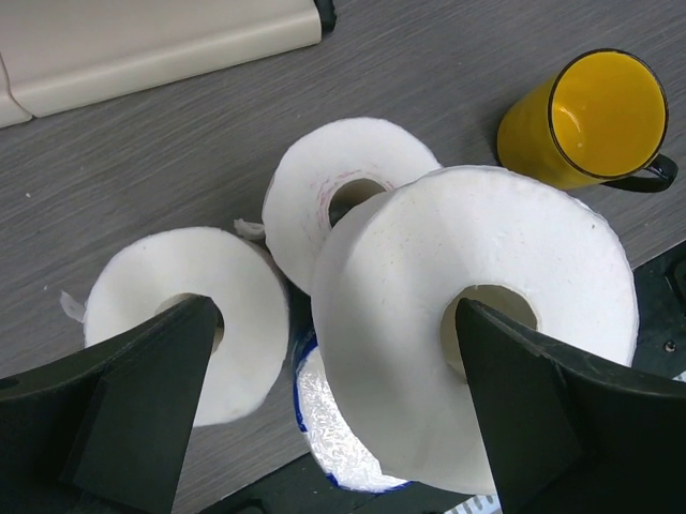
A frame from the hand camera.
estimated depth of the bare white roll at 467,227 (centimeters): 13.4
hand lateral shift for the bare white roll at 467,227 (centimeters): 4.3 right
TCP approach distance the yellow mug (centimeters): 22.1
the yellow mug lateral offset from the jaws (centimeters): 21.0 right
